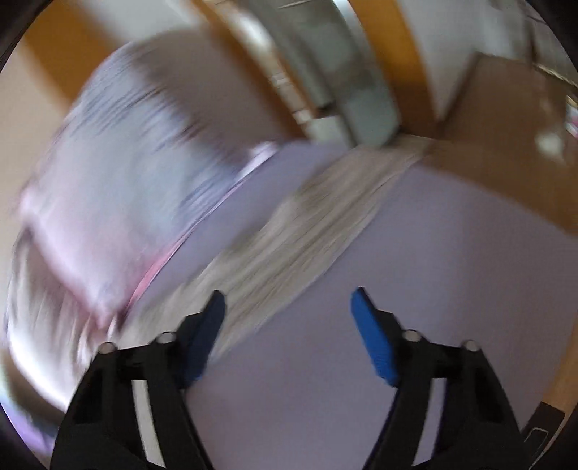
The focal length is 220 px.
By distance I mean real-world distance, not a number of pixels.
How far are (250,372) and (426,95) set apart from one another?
1723mm

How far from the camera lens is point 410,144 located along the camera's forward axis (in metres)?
1.327

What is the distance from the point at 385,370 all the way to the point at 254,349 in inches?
5.76

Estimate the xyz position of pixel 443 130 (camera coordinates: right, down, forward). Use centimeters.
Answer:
(115.4, -78.3, 122.6)

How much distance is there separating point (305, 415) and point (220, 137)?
1.268ft

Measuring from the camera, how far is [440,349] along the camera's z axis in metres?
0.065

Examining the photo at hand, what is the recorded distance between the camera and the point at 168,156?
283 mm

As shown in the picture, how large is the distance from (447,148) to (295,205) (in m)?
1.470

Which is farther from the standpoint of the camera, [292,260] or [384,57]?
[384,57]

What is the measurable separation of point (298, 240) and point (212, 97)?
357mm

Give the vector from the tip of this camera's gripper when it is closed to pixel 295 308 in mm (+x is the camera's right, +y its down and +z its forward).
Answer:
(5, 28, 62)

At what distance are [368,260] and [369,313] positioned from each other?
10.0 centimetres

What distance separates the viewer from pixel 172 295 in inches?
11.97

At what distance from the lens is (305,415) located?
12.6 centimetres

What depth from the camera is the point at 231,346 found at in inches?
7.77

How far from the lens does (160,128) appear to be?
10.35 inches

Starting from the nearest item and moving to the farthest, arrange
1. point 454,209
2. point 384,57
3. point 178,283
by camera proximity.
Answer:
point 454,209 < point 178,283 < point 384,57

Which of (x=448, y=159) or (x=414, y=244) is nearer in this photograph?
(x=414, y=244)

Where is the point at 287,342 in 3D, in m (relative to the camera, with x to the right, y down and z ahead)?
(-0.001, 0.091, 0.174)

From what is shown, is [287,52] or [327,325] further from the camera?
[287,52]

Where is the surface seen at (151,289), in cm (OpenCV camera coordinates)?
(-26.1, 10.3, 35.9)

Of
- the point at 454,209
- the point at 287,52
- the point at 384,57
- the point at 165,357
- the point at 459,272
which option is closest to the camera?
the point at 165,357

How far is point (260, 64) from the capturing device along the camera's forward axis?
0.439m

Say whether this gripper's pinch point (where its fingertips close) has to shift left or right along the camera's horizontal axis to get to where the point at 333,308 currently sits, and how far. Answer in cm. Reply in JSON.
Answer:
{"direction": "right", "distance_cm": 3.6}

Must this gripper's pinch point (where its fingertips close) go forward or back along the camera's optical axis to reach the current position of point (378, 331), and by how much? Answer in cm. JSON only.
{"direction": "back", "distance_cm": 5.1}

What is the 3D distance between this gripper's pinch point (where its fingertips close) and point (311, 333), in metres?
0.062

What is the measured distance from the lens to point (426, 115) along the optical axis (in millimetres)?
1202
